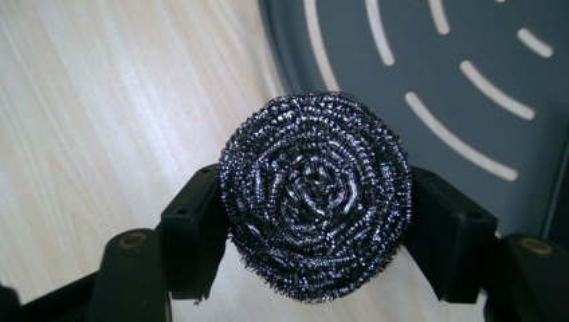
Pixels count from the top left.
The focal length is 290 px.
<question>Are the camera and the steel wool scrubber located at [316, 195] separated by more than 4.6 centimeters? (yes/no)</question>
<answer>yes</answer>
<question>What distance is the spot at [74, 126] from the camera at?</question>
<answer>approx. 20.1 centimeters</answer>
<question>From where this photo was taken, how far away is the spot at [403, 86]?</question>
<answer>approx. 18.9 centimeters</answer>
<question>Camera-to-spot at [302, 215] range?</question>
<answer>approx. 6.8 centimeters</answer>
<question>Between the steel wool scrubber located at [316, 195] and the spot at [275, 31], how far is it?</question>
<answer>approx. 15.6 centimeters</answer>
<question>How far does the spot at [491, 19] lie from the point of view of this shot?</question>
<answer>approx. 18.6 centimeters</answer>
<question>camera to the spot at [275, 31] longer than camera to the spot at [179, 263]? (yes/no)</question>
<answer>yes</answer>
